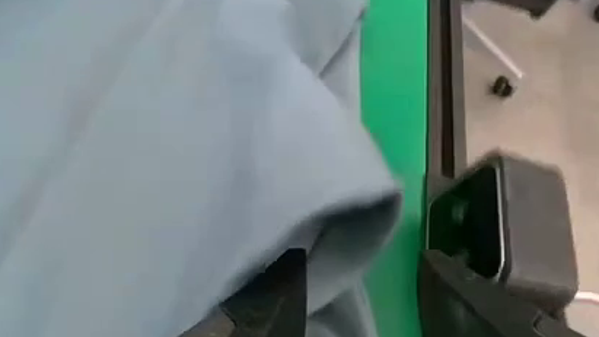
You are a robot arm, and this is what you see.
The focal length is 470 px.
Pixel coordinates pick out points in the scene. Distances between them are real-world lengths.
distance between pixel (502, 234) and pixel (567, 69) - 160.0 cm
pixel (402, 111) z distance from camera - 21.5 cm
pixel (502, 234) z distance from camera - 13.6 cm
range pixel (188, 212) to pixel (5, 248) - 6.4 cm
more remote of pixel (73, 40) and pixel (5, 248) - pixel (73, 40)
